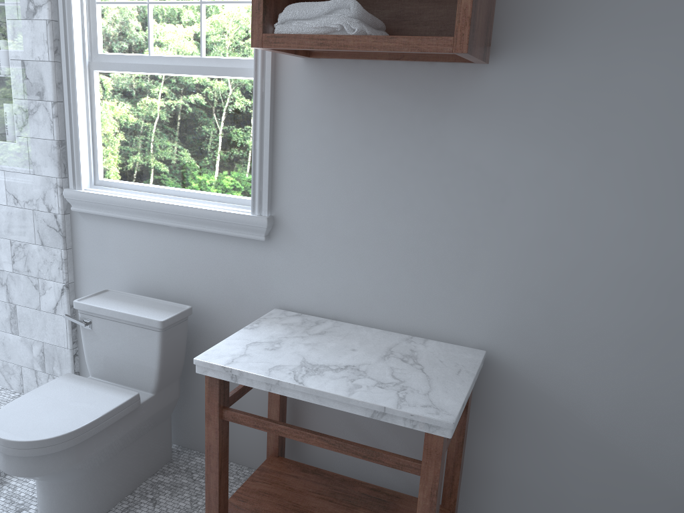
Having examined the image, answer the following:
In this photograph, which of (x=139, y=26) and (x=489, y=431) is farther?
(x=139, y=26)

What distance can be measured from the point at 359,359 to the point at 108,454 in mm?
1037

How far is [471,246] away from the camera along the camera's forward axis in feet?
6.57

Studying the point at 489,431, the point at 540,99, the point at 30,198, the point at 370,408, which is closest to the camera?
the point at 370,408

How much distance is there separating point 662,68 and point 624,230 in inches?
18.7

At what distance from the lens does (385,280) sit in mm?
2150

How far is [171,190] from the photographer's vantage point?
247 cm

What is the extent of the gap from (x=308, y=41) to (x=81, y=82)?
1.28 metres

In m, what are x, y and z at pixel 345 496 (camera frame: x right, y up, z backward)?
(0.01, -0.88, -2.18)

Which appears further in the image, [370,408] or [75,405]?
[75,405]

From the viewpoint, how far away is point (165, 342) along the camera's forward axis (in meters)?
2.30

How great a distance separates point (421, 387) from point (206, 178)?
1296 centimetres

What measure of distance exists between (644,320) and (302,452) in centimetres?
141

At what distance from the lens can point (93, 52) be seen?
2.51 meters

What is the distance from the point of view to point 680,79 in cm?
167

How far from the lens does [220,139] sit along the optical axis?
45.9 ft

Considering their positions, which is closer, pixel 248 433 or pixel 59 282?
pixel 248 433

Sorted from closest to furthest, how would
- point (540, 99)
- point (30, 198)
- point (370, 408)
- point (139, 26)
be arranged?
1. point (370, 408)
2. point (540, 99)
3. point (30, 198)
4. point (139, 26)

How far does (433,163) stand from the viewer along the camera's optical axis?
1.99 m

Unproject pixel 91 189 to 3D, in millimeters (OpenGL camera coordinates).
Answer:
(-1093, 292, -2581)

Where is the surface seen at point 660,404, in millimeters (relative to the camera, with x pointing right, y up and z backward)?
(1014, -470, -1882)

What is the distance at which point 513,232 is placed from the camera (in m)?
1.94

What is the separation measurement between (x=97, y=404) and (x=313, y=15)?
1530 mm
